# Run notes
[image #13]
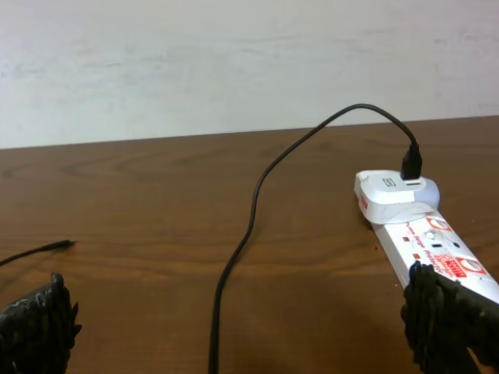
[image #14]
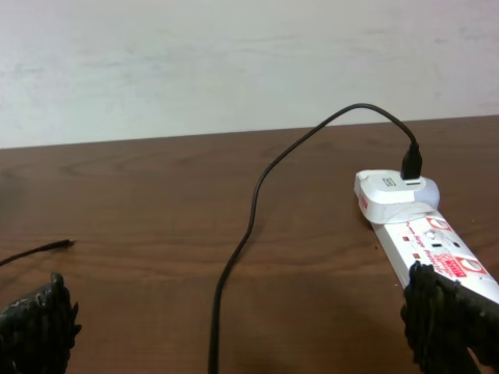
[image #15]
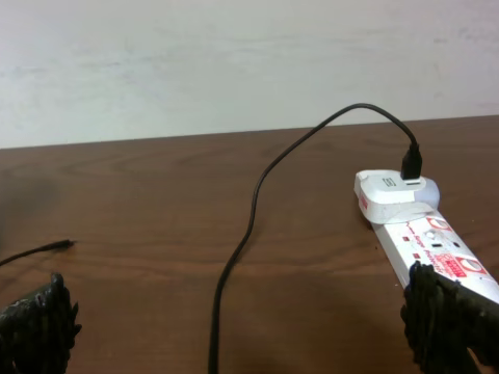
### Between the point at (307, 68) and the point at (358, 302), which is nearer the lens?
point at (358, 302)

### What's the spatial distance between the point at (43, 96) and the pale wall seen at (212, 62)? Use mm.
312

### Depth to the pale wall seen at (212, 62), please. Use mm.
554

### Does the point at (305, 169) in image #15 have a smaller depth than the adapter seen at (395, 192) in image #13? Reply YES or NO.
NO.

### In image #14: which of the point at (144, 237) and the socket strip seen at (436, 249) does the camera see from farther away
point at (144, 237)

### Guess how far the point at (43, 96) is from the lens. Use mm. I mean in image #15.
580

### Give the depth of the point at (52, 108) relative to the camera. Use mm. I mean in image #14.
592

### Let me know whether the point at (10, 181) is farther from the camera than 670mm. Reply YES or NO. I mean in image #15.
NO.

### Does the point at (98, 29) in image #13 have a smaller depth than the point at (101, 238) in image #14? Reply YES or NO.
NO.

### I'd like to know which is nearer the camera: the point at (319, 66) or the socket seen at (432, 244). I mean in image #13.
socket seen at (432, 244)

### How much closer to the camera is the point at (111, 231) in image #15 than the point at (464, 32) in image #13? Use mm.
141

